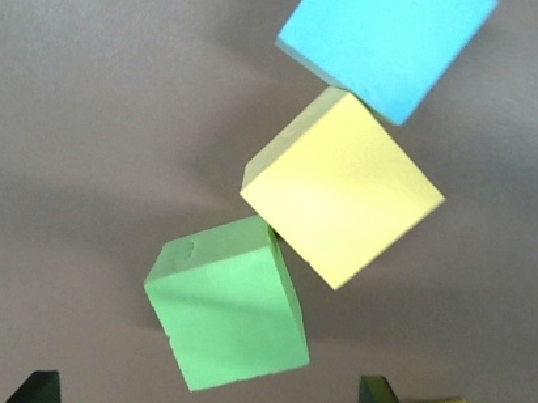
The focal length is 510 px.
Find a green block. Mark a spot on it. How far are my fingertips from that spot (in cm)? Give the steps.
Where the fingertips would meet: pixel (210, 400), depth ~ 16.4 cm
Green block: pixel (227, 302), depth ~ 22.7 cm
Forward = object depth - fingertip depth = 22.7 - 16.4 = 6.3 cm
Right of the fingertips ~ 0.4 cm
Down from the fingertips ~ -2.0 cm
Distance = sqrt(forward**2 + right**2 + down**2) = sqrt(6.3**2 + 0.4**2 + (-2.0)**2) = 6.6 cm
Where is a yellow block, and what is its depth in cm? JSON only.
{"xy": [343, 186], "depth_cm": 20.8}
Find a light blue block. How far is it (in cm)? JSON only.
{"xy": [388, 9], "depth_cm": 19.1}
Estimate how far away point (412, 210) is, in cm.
20.9
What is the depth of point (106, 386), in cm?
31.1
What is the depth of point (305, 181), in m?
0.21
